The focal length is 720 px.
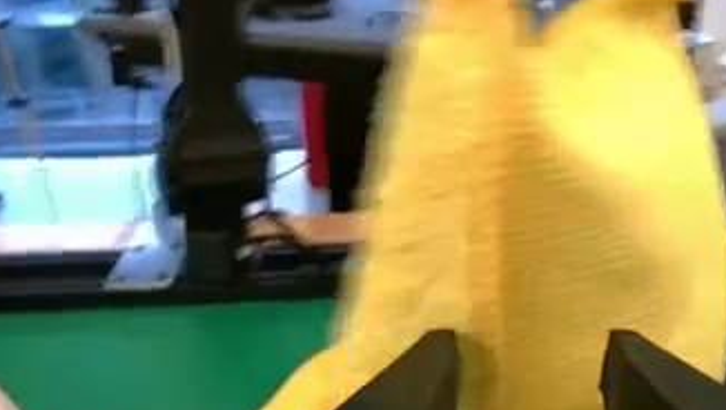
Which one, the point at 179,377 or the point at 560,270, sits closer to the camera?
the point at 560,270

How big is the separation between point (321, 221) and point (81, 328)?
0.917 feet

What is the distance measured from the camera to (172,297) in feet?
2.086

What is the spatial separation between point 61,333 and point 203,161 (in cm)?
18.8

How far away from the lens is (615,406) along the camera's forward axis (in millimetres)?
100

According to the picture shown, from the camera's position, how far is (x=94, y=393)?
0.531 metres

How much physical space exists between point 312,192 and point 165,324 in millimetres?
430

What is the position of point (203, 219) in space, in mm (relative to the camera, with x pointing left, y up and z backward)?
(126, -12, -603)

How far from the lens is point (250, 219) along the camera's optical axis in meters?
0.618

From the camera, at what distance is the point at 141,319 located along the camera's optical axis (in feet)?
2.031

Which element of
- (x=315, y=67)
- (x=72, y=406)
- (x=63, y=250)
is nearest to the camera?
(x=72, y=406)

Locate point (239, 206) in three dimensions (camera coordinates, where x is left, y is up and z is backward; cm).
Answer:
(9.7, -0.2, -59.8)

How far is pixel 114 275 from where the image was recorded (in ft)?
2.165

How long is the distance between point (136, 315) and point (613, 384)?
0.576 metres

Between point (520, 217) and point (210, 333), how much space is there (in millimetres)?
515

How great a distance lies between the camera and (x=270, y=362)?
1.824ft

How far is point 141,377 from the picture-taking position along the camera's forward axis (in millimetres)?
546

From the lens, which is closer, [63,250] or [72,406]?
[72,406]

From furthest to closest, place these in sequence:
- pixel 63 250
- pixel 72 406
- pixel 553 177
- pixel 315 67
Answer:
pixel 315 67 → pixel 63 250 → pixel 72 406 → pixel 553 177

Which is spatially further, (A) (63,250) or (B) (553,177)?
(A) (63,250)

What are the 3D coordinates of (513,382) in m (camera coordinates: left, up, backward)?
(-0.025, -0.029, -0.116)

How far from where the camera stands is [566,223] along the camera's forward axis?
0.375 feet

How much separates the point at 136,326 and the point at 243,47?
0.812 feet
